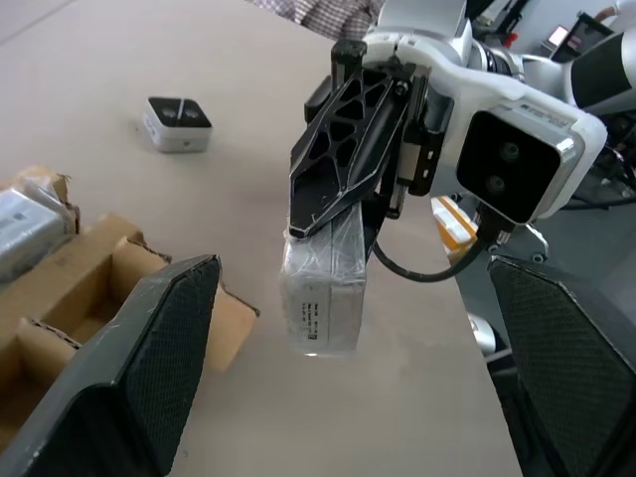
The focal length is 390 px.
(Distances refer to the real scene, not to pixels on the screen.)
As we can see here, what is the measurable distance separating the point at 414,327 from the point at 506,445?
0.271 feet

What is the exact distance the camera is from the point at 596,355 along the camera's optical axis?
2.56 inches

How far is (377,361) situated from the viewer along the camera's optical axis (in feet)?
0.74

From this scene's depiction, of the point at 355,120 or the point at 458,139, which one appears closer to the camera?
the point at 355,120

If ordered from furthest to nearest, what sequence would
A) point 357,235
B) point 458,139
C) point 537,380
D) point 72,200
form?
point 72,200 > point 458,139 > point 357,235 > point 537,380

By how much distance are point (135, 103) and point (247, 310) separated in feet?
0.68

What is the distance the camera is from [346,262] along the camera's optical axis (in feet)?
0.36

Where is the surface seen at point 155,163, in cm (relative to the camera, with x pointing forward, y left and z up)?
(25.9, 10.7, 5.3)

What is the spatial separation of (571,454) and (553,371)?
14 mm

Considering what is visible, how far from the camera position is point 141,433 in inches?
2.48

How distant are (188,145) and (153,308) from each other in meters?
0.24

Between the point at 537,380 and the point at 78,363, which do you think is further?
the point at 537,380

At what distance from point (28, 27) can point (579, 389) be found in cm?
39.8

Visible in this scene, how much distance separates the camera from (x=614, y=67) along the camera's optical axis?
251mm

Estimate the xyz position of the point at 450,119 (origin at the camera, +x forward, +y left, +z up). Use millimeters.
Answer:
(167, -57, 53)

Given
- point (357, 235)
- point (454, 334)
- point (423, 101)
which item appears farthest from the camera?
point (454, 334)

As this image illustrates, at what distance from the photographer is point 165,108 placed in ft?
0.92

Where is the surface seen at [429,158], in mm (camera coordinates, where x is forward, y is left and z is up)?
(158, -45, 34)

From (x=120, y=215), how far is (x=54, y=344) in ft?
0.35

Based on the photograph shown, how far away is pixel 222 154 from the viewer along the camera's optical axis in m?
0.29

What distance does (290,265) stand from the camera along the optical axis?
4.31 inches

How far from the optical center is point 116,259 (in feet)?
0.56

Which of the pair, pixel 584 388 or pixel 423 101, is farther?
pixel 423 101
